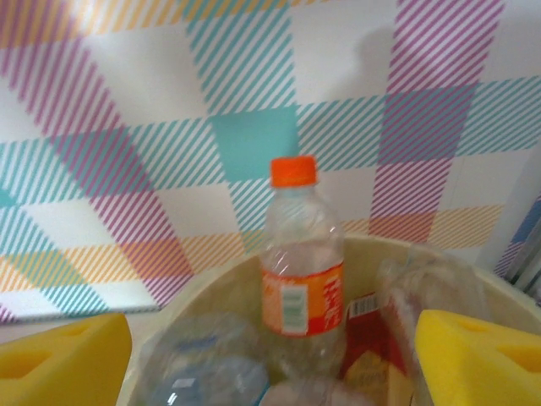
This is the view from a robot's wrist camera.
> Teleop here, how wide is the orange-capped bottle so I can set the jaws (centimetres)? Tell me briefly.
It measures about 5.3 cm.
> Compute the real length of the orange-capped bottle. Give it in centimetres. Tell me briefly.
It comes to about 12.2 cm.
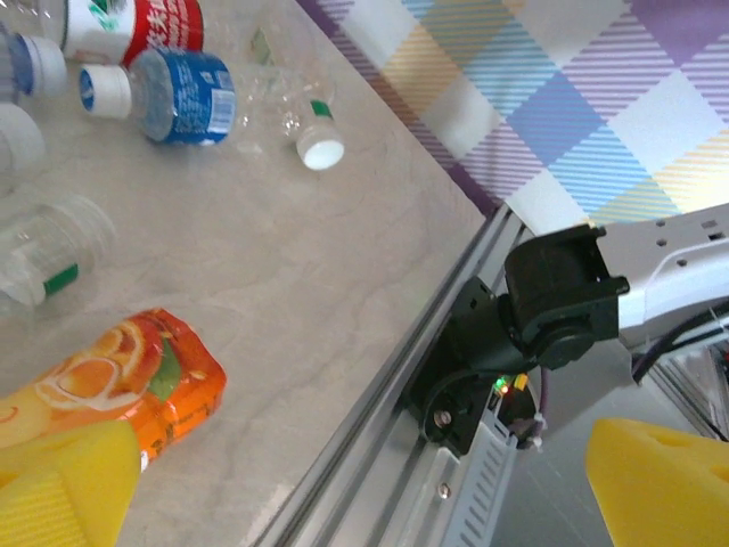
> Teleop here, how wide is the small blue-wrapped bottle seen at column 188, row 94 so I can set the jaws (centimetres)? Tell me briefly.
It measures about 5.9 cm.
